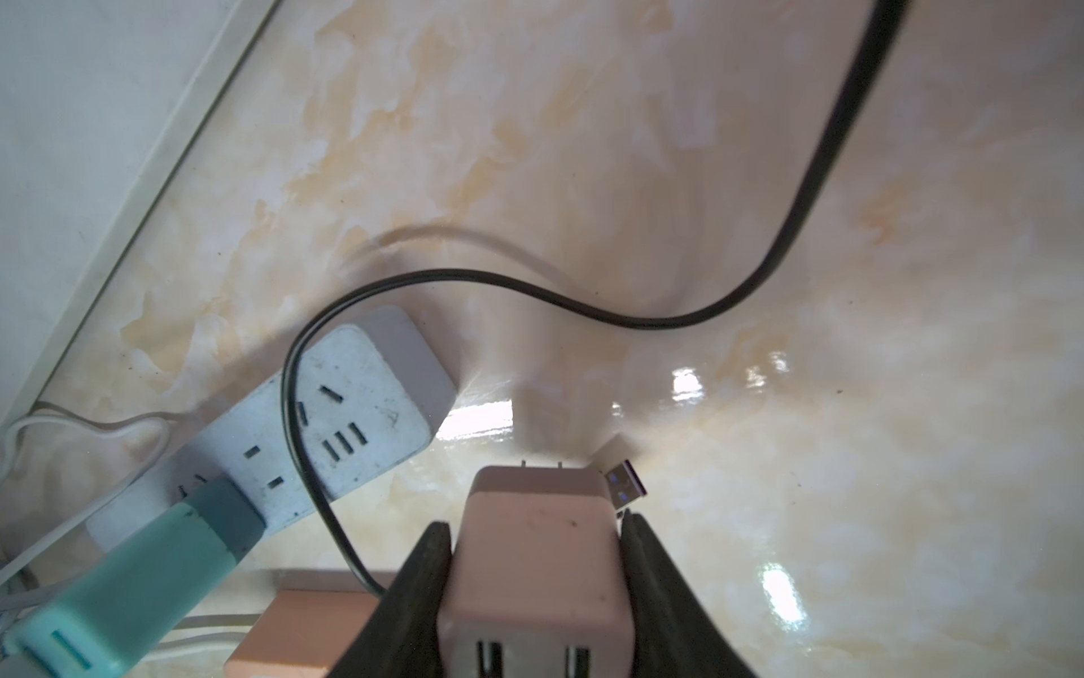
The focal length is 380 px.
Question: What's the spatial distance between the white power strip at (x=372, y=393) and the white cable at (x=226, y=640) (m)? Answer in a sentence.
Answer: From the white power strip at (x=372, y=393) to the white cable at (x=226, y=640) it is 0.200 metres.

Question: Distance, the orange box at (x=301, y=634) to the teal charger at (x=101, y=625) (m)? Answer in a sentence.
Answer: Measured point to point, the orange box at (x=301, y=634) and the teal charger at (x=101, y=625) are 0.089 metres apart.

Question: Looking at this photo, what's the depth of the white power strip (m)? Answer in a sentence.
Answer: Looking through the camera, the white power strip is about 0.120 metres away.

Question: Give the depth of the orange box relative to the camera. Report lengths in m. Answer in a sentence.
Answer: Seen from the camera, the orange box lies at a depth of 0.169 metres.

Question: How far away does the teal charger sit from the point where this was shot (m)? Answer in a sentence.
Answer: The distance from the camera to the teal charger is 0.100 metres.

